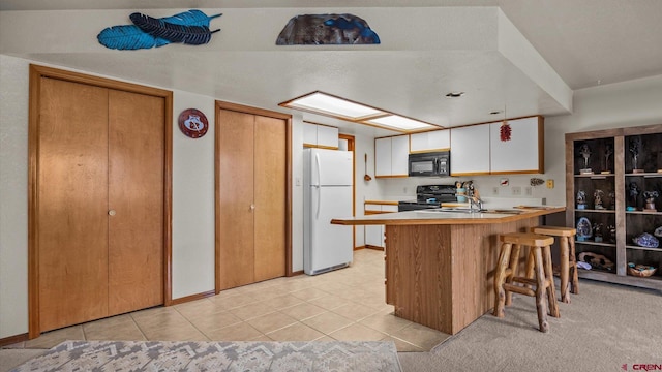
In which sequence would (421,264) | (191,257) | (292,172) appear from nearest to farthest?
(421,264) < (191,257) < (292,172)

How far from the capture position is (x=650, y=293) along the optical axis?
11.0ft

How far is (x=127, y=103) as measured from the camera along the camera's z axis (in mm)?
3000

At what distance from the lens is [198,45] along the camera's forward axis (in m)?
2.28

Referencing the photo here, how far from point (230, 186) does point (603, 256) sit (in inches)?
176

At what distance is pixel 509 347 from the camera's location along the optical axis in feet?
7.55

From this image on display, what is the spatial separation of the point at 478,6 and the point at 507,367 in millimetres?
2351

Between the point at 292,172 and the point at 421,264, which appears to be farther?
the point at 292,172

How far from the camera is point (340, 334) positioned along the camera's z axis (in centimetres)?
256

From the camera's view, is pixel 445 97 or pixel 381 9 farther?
pixel 445 97

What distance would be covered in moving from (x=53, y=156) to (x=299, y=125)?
2578 millimetres

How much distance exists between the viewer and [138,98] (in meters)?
3.06

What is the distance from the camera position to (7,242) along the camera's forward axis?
2.42 meters

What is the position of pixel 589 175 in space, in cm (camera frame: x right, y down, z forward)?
(302, -13, 382)

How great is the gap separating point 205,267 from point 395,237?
6.60 feet

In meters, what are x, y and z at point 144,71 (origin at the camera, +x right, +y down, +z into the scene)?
(-1.56, -0.96, 2.73)

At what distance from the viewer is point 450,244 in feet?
8.32

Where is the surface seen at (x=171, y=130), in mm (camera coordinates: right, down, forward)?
(-1569, -543, 3203)

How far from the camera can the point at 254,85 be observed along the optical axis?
9.93 ft

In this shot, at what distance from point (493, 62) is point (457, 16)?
0.47 meters

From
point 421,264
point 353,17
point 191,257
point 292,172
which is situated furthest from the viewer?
point 292,172

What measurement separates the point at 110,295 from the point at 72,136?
1402 mm

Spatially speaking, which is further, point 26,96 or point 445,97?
point 445,97
